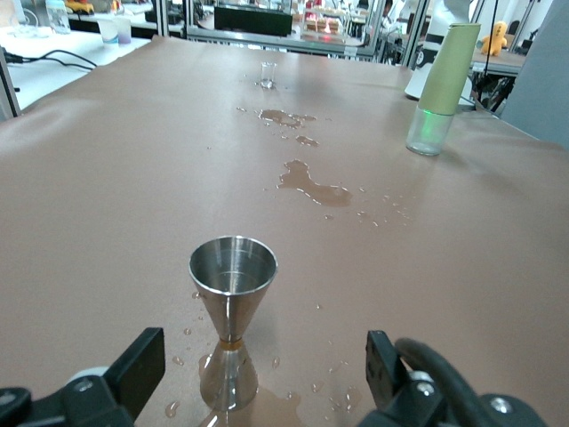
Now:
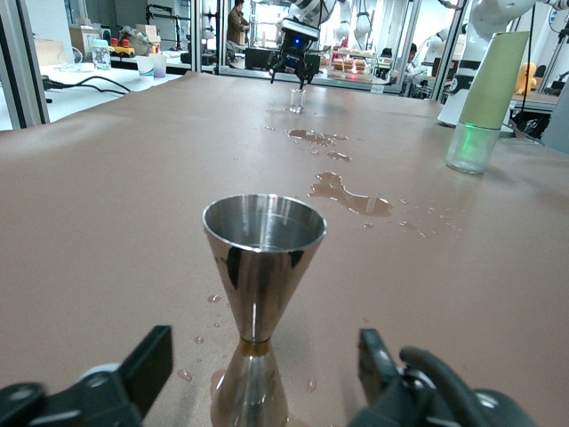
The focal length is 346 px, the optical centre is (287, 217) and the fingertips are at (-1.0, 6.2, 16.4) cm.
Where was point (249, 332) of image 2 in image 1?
[226, 338]
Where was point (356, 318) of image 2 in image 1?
[312, 306]
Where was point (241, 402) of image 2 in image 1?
[222, 382]
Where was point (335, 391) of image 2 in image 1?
[295, 366]
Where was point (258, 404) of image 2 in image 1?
[234, 382]
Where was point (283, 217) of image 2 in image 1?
[248, 252]
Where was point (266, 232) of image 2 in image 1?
[235, 262]
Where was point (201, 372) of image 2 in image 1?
[190, 357]
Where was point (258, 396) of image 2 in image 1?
[234, 377]
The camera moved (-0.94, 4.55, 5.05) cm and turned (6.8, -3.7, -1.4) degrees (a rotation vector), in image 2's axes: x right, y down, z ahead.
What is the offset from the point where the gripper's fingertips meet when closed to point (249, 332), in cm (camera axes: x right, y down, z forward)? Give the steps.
In image 1: (226, 338)
Lens distortion: small
Without the rotation = (226, 338) rotated by (-6.8, 3.7, 1.4) degrees = (243, 383)
Shift in y = 383 - 332 = 51 px
Pixels from centre = 383 - 217 = 166 px
Depth = (focal length * move down - pixels from centre * move ahead) / shift = (346 * 4.55 - 166 * 5.05) / 51 = (1574.3 - 838.3) / 51 = 736 / 51 = 14.4 cm
Right of the camera = (x - centre x) * depth / focal length = (249 - 287) * 14.4 / 346 = -1.6 cm
Down from the camera = (y - centre y) * depth / focal length = (332 - 217) * 14.4 / 346 = 4.8 cm
Offset = (right, down, depth) - fingertips = (-1.6, 4.8, 14.4) - (-1.0, 6.2, 16.4) = (-0.6, -1.4, -2.0) cm
Between the fingers? maybe
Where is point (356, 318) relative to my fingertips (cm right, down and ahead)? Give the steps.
In image 1: (312, 306)
Lens distortion: small
Without the rotation = (312, 306) rotated by (-6.8, 3.7, 1.4) degrees = (333, 353)
Shift in y = 353 - 318 = 35 px
Pixels from centre = 353 - 217 = 136 px
Depth = (focal length * move down - pixels from centre * move ahead) / shift = (346 * 4.55 - 136 * 5.05) / 35 = (1574.3 - 686.8) / 35 = 887.5 / 35 = 25.4 cm
Right of the camera = (x - centre x) * depth / focal length = (356 - 287) * 25.4 / 346 = 5.1 cm
Down from the camera = (y - centre y) * depth / focal length = (318 - 217) * 25.4 / 346 = 7.4 cm
Offset = (right, down, depth) - fingertips = (5.1, 7.4, 25.4) - (-1.0, 6.2, 16.4) = (6.1, 1.2, 9.0) cm
Between the fingers? no
